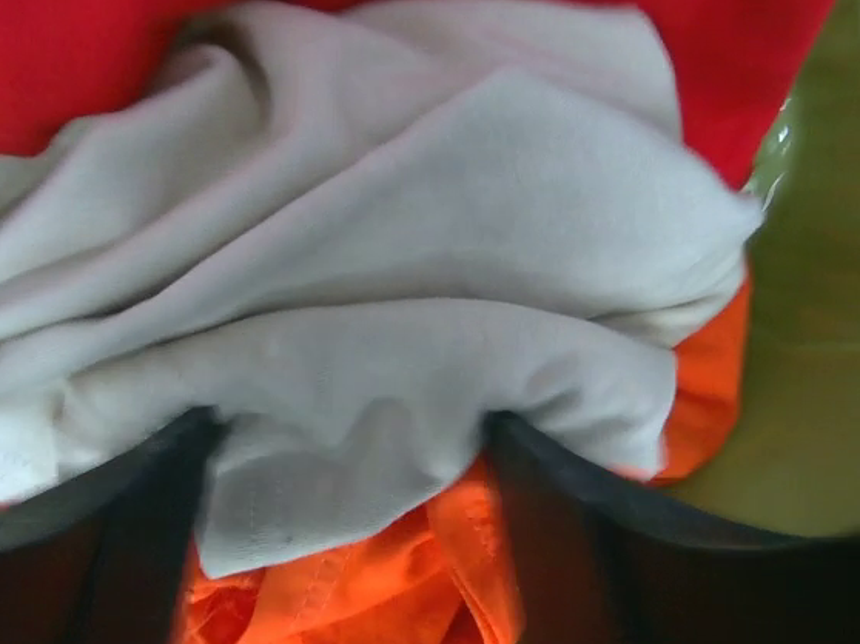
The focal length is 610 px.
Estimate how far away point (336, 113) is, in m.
0.108
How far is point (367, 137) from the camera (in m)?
0.109
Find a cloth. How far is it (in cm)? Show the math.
Position in the image: (389, 222)
Edge pixels: (240, 6), (363, 536)
Size in the image = sqrt((363 - 240)**2 + (536 - 6)**2) = 544 px
Actual size ~ 10.8 cm
Distance = focal length * actual size / size in the image = 610 * 10.8 / 544 = 12.1 cm
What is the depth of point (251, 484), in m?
0.129
